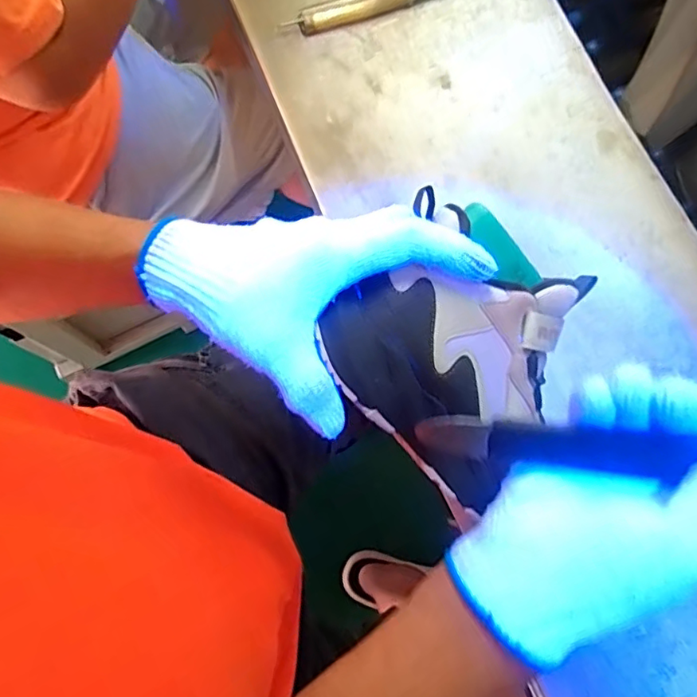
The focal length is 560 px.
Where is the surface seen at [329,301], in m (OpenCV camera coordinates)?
(-0.011, -0.026, 0.317)

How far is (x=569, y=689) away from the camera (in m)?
0.41

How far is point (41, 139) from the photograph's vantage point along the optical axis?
2.078 feet

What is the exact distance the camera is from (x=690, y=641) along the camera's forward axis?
16.24 inches

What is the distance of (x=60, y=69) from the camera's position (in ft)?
1.48

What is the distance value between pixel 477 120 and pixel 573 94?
3.86 inches

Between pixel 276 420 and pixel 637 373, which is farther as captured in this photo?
pixel 276 420

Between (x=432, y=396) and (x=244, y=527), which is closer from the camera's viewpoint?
(x=432, y=396)

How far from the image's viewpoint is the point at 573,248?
0.50 m

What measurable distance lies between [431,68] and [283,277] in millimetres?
356

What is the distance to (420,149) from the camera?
1.727 ft

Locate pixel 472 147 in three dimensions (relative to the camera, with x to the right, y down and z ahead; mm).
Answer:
(116, -186, 525)

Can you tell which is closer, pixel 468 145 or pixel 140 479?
pixel 140 479

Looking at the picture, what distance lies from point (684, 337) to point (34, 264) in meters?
0.49

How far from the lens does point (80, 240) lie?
32.3cm

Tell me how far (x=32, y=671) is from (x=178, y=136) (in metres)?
0.65

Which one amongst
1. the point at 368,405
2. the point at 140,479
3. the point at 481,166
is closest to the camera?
the point at 368,405

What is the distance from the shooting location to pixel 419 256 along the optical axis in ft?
1.01

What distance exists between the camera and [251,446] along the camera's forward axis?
580 mm

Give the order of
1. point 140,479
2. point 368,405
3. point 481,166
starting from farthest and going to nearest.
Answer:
1. point 481,166
2. point 140,479
3. point 368,405

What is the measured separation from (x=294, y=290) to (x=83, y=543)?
17.9 centimetres

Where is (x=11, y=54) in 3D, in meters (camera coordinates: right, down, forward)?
(-0.245, -0.214, 0.417)
